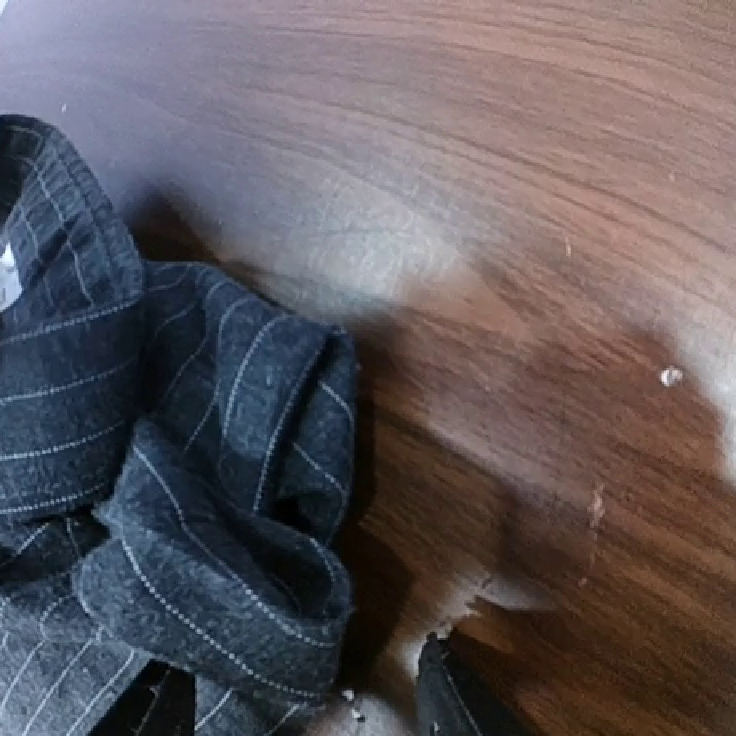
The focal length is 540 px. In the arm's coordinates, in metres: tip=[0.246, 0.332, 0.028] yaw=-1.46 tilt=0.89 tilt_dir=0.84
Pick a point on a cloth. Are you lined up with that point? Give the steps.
Cloth: at (242, 528)
Spot straight below the gripper: (306, 671)
Offset right in the picture: about -0.002 m
Offset up in the picture: about 0.028 m
Picture right, in the arm's axes = (cos(yaw), sin(yaw)) = (cos(-1.46), sin(-1.46)) = (0.111, -0.994)
Picture up, in the arm's axes = (-sin(yaw), cos(yaw)) = (0.994, 0.111)
Move = offset right * picture right + offset up * picture up = -0.002 * (0.111, -0.994) + 0.028 * (0.994, 0.111) = (0.028, 0.005) m
Goal = tip + move = (0.246, 0.332) + (0.028, 0.005) = (0.274, 0.337) m
Distance to move = sqrt(0.028^2 + 0.005^2) = 0.028 m
Lined up (within 0.02 m)? 0.028 >= 0.02, so no
